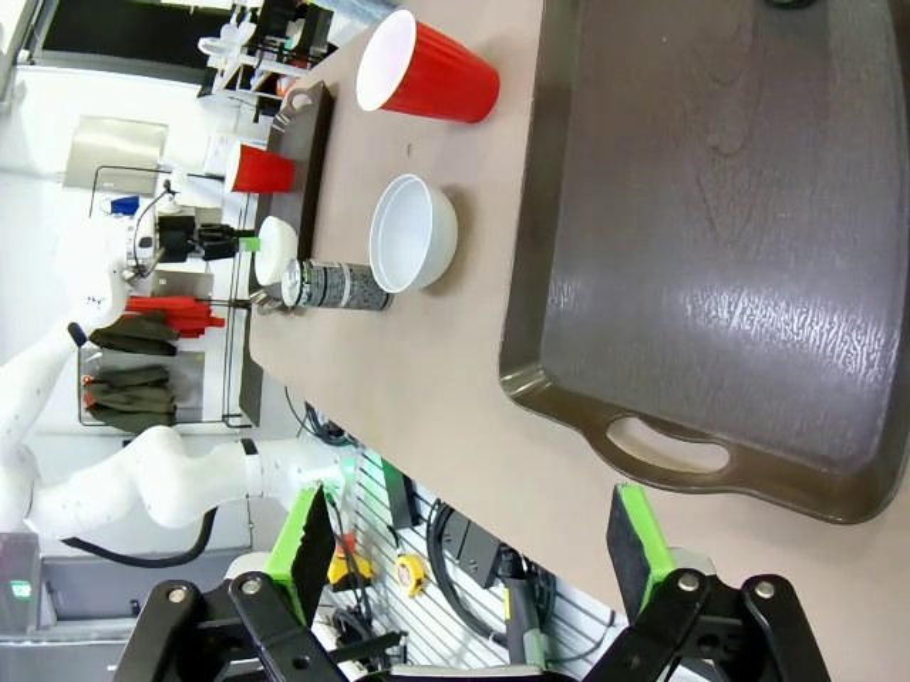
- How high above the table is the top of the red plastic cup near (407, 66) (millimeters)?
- 108 millimeters.
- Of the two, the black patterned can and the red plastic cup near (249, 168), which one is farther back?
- The red plastic cup.
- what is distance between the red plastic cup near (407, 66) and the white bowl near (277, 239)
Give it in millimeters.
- 470 millimeters.
